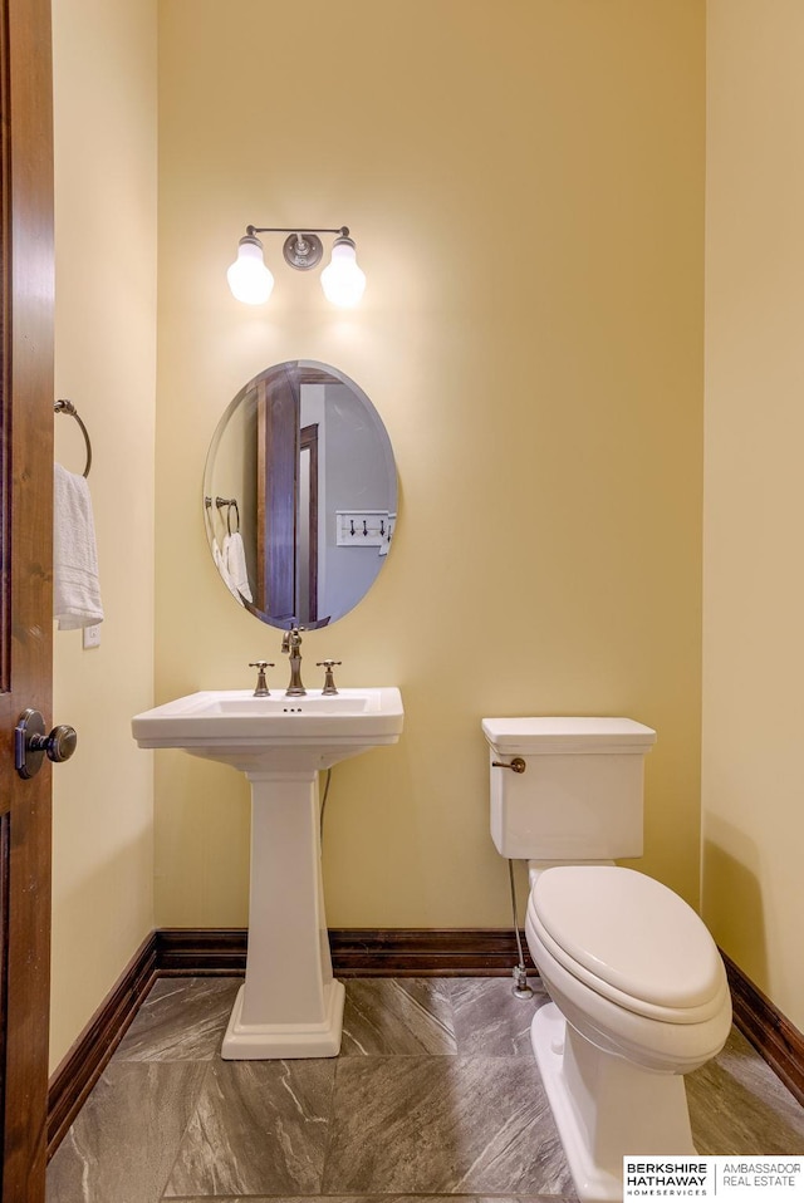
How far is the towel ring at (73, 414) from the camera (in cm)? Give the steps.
Opposite edges: (55, 400), (89, 477)
True size ≈ 17.3 cm
Size in the image = √((89 − 55)² + (477 − 400)²) = 84 px
Focal length ≈ 610 px
Distance from the camera = focal length × true size ÷ size in the image = 610 × 17.3 ÷ 84 = 125.6 cm
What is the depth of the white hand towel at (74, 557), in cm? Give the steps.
Opposite edges: (62, 466), (70, 631)
True size ≈ 29.9 cm
Size in the image = √((70 − 62)² + (631 − 466)²) = 165 px
Distance from the camera = focal length × true size ÷ size in the image = 610 × 29.9 ÷ 165 = 110.5 cm
